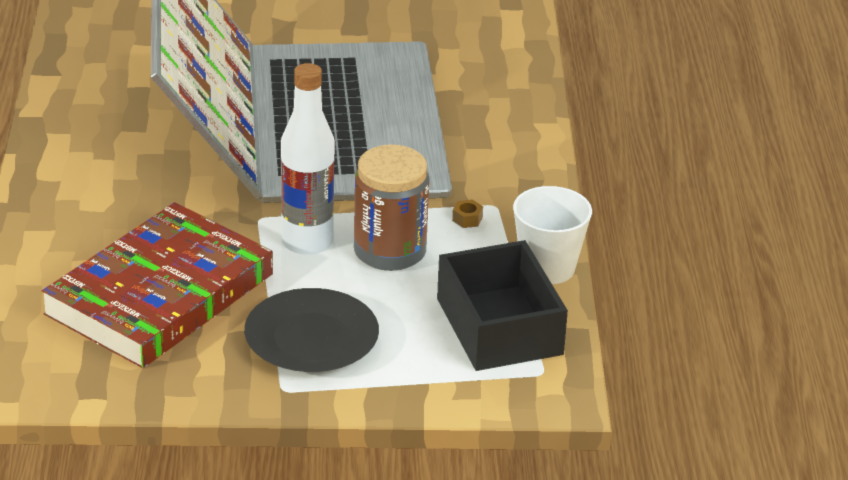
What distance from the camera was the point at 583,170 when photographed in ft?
12.548

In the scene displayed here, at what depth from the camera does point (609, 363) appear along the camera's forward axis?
341.2 centimetres

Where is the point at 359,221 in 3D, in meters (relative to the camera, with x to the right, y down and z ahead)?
(-0.073, -0.021, 2.559)

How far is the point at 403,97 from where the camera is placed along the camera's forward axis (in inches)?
112.50

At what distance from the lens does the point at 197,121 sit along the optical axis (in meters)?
2.604

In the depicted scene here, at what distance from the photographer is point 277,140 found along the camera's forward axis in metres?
2.769

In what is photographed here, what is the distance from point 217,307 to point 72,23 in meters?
0.659

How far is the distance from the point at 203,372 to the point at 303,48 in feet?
2.145

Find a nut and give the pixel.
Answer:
[467, 213]

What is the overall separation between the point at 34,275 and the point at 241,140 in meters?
0.313

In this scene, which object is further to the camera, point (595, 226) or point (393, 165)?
point (595, 226)

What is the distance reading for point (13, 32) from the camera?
13.526 ft

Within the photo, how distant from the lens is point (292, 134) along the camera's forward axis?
252.1 centimetres

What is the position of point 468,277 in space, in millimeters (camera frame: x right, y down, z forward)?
(50, 42, 2531)

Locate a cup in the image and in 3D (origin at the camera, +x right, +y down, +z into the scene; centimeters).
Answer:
[553,228], at (14.9, -1.3, 260.5)

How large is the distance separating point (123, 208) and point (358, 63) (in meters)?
0.417

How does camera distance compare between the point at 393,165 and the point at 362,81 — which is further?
the point at 362,81

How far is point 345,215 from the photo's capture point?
2668 millimetres

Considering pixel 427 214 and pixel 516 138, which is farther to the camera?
pixel 516 138
